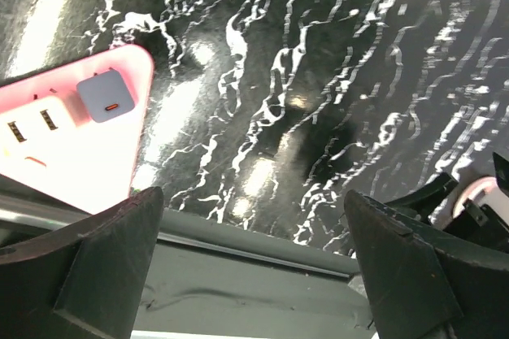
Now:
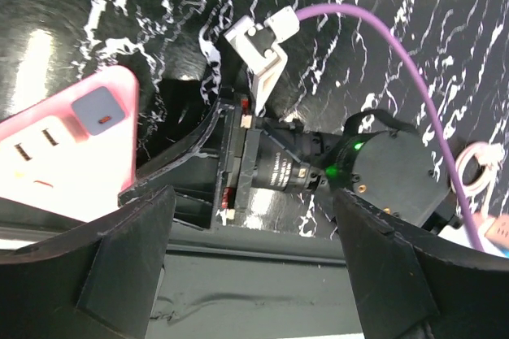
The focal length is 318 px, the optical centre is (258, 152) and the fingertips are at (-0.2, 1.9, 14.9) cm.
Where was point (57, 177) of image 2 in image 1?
[51, 157]
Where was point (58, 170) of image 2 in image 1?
[53, 150]
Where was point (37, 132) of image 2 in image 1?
[35, 112]
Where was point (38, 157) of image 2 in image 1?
[33, 138]
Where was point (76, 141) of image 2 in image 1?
[76, 125]
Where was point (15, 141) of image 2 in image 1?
[10, 118]
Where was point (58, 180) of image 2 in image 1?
[53, 162]
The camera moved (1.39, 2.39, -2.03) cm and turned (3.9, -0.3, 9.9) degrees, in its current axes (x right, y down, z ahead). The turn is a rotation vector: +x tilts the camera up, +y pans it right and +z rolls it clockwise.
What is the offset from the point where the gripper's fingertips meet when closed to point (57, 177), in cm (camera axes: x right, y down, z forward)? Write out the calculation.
In image 1: (51, 157)
Lens distortion: small
With the camera's turn undone = (51, 157) rotated by (-3.9, 0.3, -9.9) degrees = (58, 214)
Parallax in y = 214 - 177 = 37 px
Pixels from centre = 214 - 152 = 62 px
Depth = (focal length · move down - pixels from centre · move ahead) / parallax = (318 · 2.39 - 62 · (-2.03)) / 37 = (760.02 - (-125.86)) / 37 = 885.88 / 37 = 23.9 cm
Right of the camera ≈ -15.3 cm
Down from the camera ≈ 1.9 cm
Offset = (right, down, depth) - fingertips = (-15.3, 1.9, 23.9) - (-0.2, 1.9, 14.9) = (-15.1, 0.0, 9.0) cm
Is that point where the fingertips would close? no
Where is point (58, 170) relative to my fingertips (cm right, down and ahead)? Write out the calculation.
In image 1: (53, 150)
Lens distortion: small
With the camera's turn undone = (53, 150) rotated by (-3.9, 0.3, -9.9) degrees = (59, 207)
Parallax in y = 207 - 170 = 37 px
Pixels from centre = 207 - 152 = 55 px
Depth = (focal length · move down - pixels from centre · move ahead) / parallax = (318 · 2.39 - 55 · (-2.03)) / 37 = (760.02 - (-111.65)) / 37 = 871.67 / 37 = 23.6 cm
Right of the camera ≈ -15.1 cm
Down from the camera ≈ 1.3 cm
Offset = (right, down, depth) - fingertips = (-15.1, 1.3, 23.6) - (-0.2, 1.9, 14.9) = (-14.9, -0.6, 8.7) cm
Is that point where the fingertips would close? no
